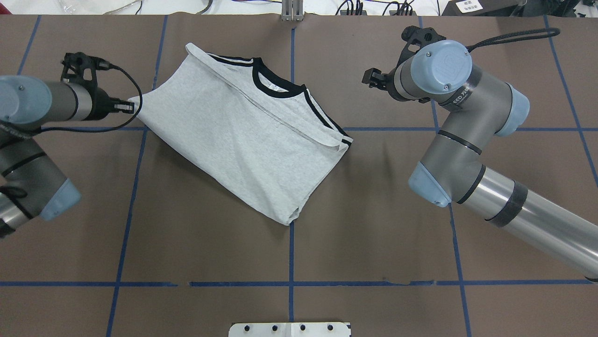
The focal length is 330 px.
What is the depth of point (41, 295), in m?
0.738
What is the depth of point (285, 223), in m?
0.791
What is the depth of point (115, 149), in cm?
86.9
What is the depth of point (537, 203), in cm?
49.0
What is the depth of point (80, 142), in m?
0.872
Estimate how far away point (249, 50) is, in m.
0.988
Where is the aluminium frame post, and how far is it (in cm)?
(292, 10), 99.1 cm
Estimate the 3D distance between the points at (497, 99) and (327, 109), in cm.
48.4
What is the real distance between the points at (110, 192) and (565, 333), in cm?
112.2
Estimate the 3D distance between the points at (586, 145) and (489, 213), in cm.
62.6
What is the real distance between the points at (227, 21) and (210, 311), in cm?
83.3
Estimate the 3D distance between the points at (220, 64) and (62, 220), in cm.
56.7
